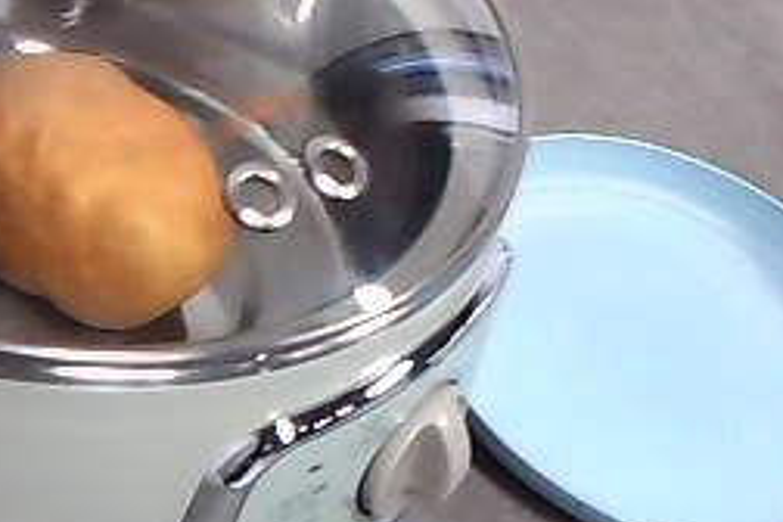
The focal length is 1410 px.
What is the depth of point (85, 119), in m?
0.368
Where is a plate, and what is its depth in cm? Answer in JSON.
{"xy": [700, 377], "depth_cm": 51.8}
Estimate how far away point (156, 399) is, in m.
0.281
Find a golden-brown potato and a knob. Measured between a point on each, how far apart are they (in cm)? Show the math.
Golden-brown potato: pixel (79, 181), depth ≈ 35.8 cm
Knob: pixel (424, 455), depth ≈ 34.4 cm
Difference in the image plane ≈ 11.1 cm
Depth difference = 35.8 - 34.4 = 1.4 cm
Straight-line distance = sqrt(difference in the image plane^2 + depth difference^2) = sqrt(11.1^2 + 1.4^2) = 11.2 cm
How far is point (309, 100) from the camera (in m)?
0.436
